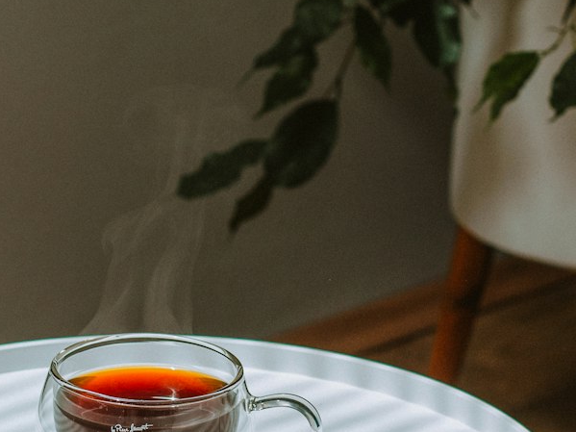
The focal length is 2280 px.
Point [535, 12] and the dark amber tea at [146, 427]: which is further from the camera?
point [535, 12]
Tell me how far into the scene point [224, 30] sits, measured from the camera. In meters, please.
~2.18 meters
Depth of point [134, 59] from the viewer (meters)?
~2.10 meters
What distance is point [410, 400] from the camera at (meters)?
~1.23 meters
